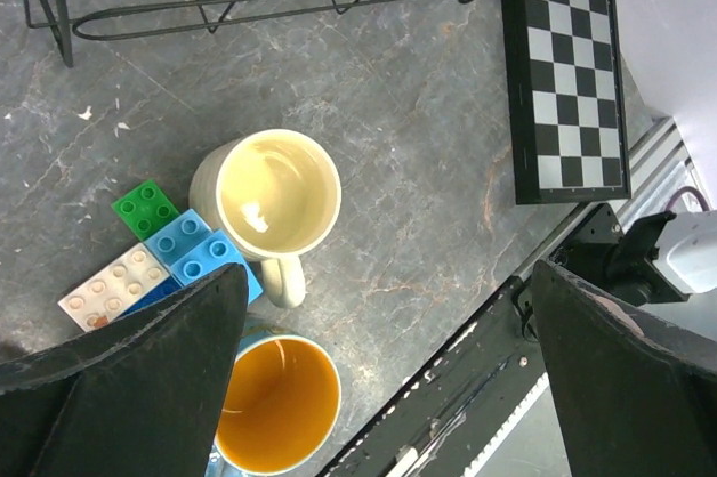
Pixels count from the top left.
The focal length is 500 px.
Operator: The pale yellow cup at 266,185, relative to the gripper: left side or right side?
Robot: Left
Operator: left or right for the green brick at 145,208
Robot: Left
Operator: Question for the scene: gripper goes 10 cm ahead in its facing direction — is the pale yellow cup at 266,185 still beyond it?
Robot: Yes
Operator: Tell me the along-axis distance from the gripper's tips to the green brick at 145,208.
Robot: 13.9 cm
